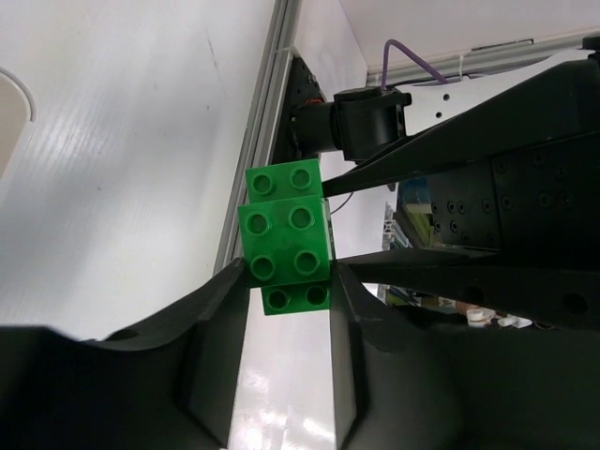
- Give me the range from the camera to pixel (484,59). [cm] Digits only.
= 65.9
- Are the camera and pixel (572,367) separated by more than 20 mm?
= Yes.
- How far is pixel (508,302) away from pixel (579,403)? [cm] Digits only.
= 11.3
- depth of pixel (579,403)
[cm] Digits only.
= 2.9
